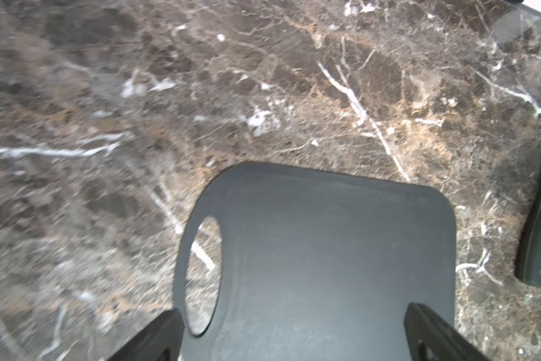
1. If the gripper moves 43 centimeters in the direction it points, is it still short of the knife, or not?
No
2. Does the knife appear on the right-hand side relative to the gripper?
Yes
